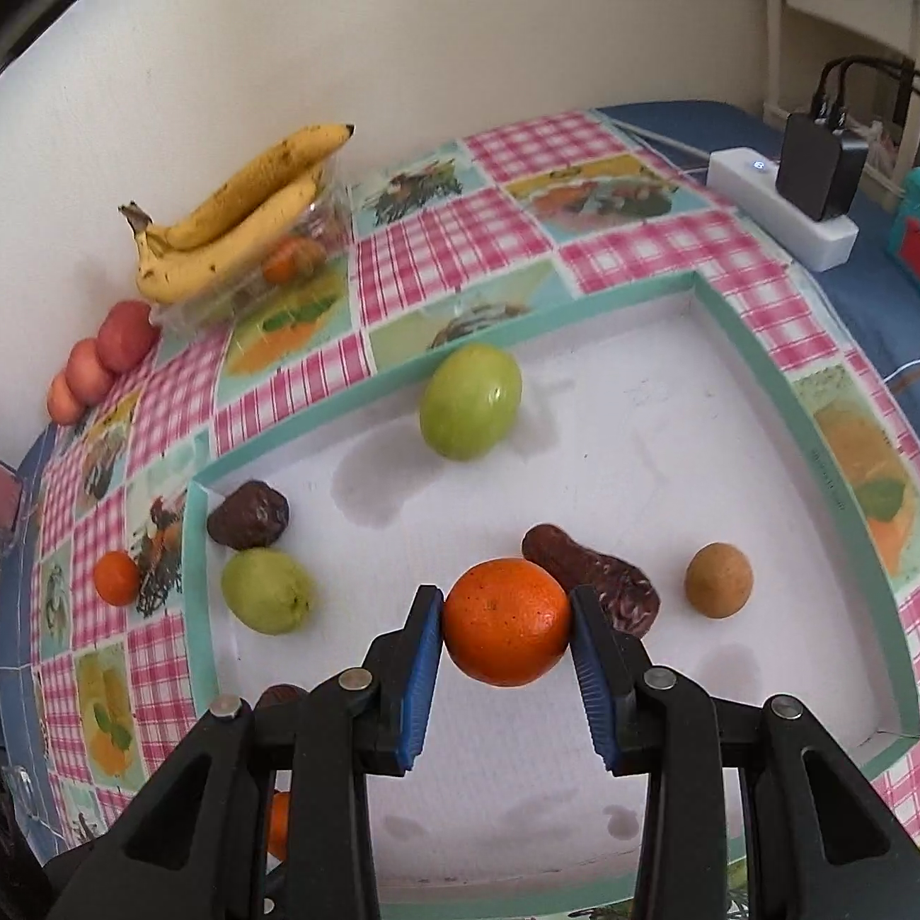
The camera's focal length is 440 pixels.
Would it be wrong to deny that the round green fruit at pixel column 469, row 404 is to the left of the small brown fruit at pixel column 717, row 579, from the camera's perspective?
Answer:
yes
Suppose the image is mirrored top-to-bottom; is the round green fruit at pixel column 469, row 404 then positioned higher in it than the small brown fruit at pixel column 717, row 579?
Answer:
no
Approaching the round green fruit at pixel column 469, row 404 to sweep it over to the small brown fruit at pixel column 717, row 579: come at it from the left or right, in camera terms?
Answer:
left
